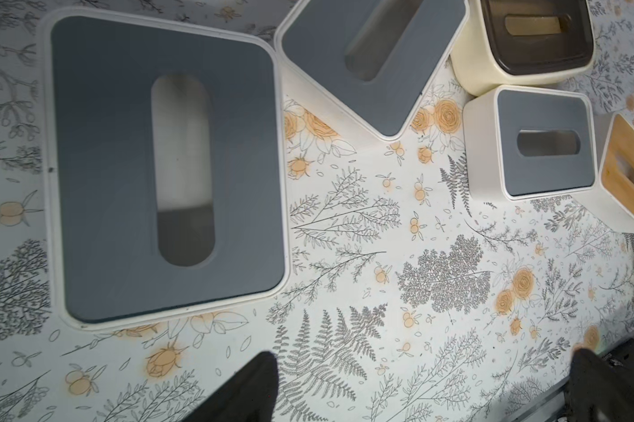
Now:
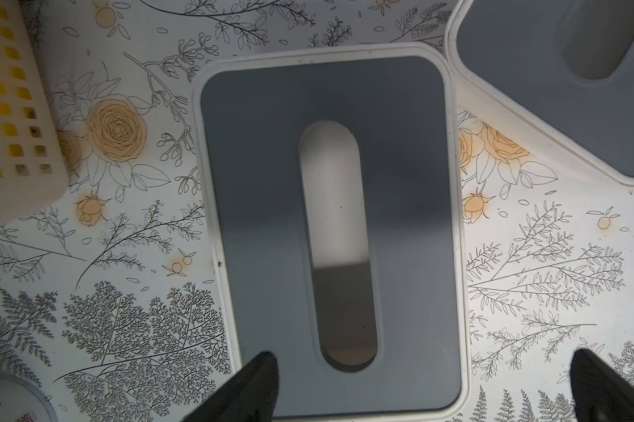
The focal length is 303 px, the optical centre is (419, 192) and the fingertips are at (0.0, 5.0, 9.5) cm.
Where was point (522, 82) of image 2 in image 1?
[323, 75]
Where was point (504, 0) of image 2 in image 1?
[311, 27]
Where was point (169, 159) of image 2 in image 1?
out of view
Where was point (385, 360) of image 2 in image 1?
[219, 257]
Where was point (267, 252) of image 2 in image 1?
[111, 162]
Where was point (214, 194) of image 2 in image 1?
[54, 107]
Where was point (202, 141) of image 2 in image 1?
[48, 63]
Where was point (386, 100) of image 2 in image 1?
[231, 66]
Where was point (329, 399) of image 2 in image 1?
[164, 293]
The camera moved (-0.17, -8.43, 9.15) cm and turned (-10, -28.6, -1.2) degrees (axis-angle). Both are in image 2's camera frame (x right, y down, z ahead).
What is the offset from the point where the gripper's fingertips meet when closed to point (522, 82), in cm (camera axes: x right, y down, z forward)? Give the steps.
Same point in image 1: (323, 75)
Lens distortion: small, but non-square pixels can throw off triangulation
Depth ≈ 14.1 cm
Right of the camera ≈ 4.8 cm
Down from the camera ≈ -4.8 cm
From the fingertips = (right, down, depth) - fingertips = (4.8, -4.8, 14.1) - (0.0, 5.0, 9.5) = (4.8, -9.8, 4.6) cm
Between the fingers? no
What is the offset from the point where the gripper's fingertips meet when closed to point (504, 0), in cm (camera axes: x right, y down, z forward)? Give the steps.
Same point in image 1: (311, 27)
Lens distortion: small, but non-square pixels can throw off triangulation
Depth ≈ 13.8 cm
Right of the camera ≈ 3.8 cm
Down from the camera ≈ -8.2 cm
From the fingertips = (right, down, depth) - fingertips = (3.8, -8.2, 13.8) - (0.0, 5.0, 9.5) = (3.8, -13.2, 4.3) cm
Between the fingers? no
